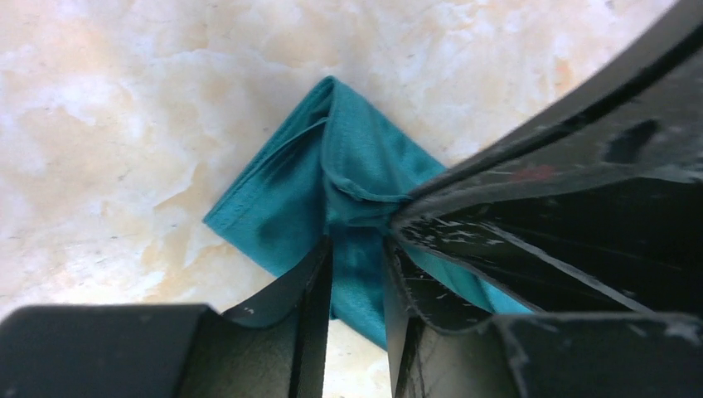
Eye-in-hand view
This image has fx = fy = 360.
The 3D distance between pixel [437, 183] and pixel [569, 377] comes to 3 inches.
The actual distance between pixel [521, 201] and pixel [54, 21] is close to 7 inches.
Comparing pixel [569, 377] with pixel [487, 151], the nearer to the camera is pixel [569, 377].
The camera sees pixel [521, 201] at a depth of 3 inches.
